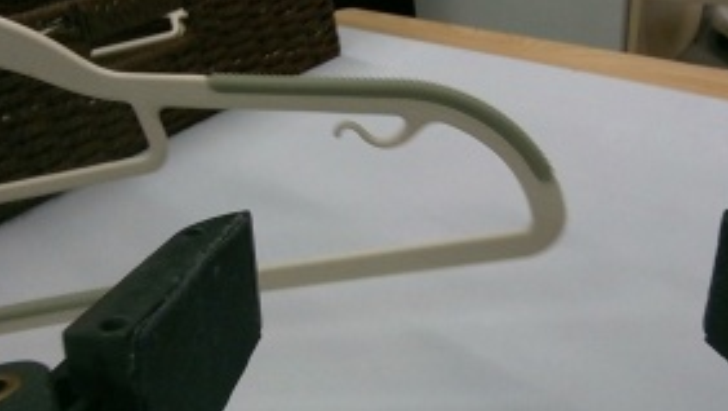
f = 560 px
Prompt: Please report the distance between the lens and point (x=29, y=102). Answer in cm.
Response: approximately 41.2 cm

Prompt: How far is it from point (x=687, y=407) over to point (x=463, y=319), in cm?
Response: approximately 10.4 cm

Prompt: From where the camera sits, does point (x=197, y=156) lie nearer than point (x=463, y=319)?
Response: no

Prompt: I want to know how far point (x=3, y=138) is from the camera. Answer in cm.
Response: approximately 40.9 cm

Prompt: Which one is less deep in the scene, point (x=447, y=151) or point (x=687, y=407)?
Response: point (x=687, y=407)

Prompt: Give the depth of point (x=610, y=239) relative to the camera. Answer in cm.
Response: approximately 29.2 cm

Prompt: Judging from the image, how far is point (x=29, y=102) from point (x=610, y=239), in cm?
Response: approximately 39.0 cm

